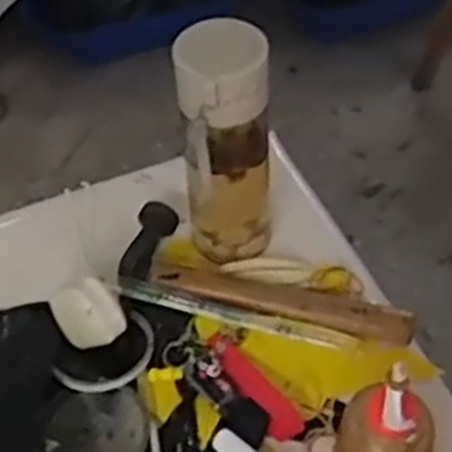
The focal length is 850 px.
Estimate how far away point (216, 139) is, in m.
0.633
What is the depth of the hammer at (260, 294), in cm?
70.2
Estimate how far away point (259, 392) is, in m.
0.634
